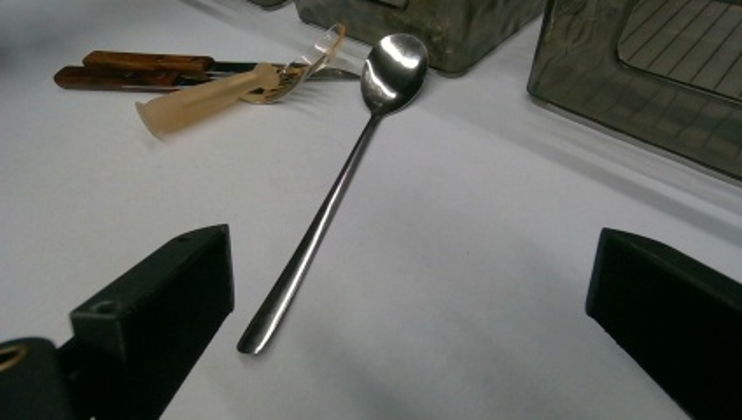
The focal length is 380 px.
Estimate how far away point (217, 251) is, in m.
0.084
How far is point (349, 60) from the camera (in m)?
0.243
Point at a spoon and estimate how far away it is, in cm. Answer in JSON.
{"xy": [394, 67], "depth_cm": 20.6}
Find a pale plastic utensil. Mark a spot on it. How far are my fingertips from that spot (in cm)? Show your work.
Where the fingertips would meet: at (400, 232), depth ≈ 11.2 cm
Pale plastic utensil: at (258, 86), depth ≈ 22.3 cm
Ahead = object depth - fingertip depth = 22.3 - 11.2 = 11.1 cm
Right of the fingertips ≈ -7.5 cm
Down from the fingertips ≈ -7.9 cm
Total distance = √(ahead² + right² + down²) = √(11.1² + (-7.5)² + (-7.9)²) = 15.6 cm
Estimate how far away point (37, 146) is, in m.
0.230
